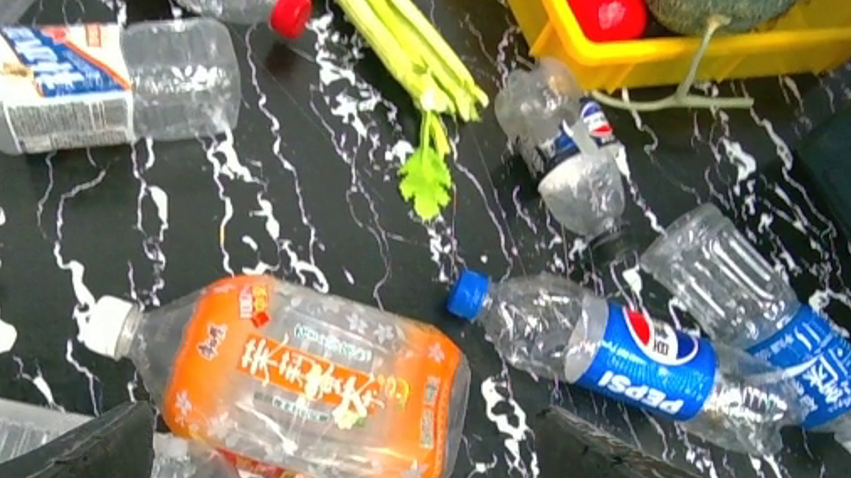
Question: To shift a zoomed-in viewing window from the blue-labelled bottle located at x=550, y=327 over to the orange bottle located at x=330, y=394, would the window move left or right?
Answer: left

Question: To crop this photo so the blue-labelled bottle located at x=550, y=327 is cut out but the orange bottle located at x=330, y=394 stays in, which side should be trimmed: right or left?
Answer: right

